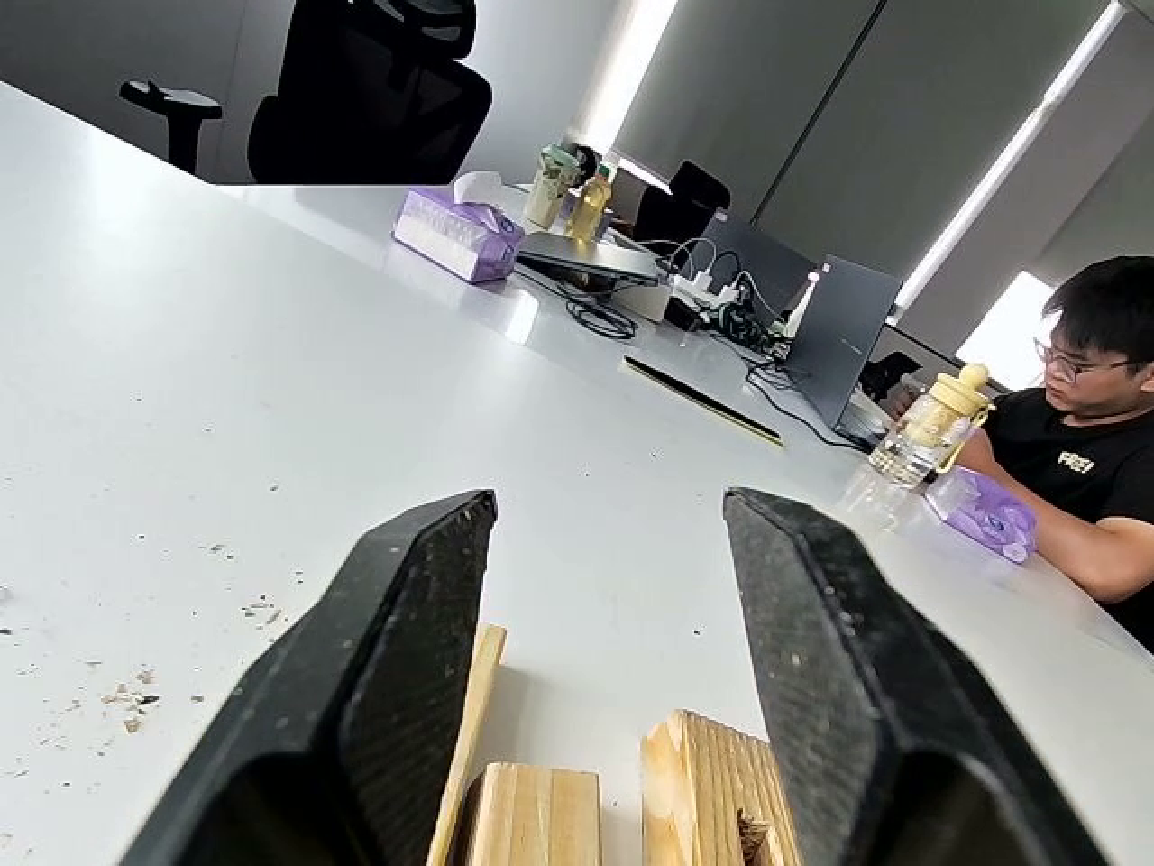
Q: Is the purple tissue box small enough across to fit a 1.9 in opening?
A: No.
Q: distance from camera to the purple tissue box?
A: The depth is 22.3 in.
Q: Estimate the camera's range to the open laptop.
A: Somewhere near 36.5 in.
